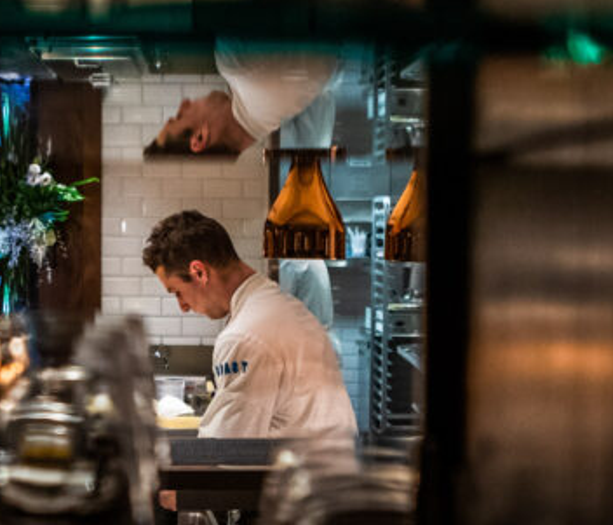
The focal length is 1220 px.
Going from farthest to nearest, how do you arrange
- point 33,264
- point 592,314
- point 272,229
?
point 33,264
point 272,229
point 592,314

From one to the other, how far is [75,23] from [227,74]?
0.93 metres

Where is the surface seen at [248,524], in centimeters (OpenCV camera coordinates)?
(-13, 57, 265)

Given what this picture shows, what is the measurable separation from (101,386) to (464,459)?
1.24 feet

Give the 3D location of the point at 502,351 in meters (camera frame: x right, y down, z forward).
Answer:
(0.18, 0.08, 1.17)

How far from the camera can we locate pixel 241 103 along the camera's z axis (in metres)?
2.32

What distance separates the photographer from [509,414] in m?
1.14

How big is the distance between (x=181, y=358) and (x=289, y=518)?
7.29m

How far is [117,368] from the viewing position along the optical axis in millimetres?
1197

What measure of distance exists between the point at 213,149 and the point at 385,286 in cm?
360

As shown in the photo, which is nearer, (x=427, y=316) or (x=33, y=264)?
(x=427, y=316)

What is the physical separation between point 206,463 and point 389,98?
3.37 metres

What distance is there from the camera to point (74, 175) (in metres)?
8.57

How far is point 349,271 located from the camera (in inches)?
325

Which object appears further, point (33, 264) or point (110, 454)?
point (33, 264)

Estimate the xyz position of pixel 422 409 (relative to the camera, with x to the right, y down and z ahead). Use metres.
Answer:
(0.13, 0.16, 1.36)

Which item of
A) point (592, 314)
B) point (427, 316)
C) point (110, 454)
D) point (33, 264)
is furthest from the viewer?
point (33, 264)

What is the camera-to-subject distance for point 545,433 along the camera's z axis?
1.04 meters

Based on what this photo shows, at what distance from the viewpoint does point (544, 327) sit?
104cm

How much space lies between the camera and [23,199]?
22.6 feet

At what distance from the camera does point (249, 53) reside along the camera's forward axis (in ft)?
2.57

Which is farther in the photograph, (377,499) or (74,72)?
(74,72)

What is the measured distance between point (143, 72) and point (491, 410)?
0.47 m
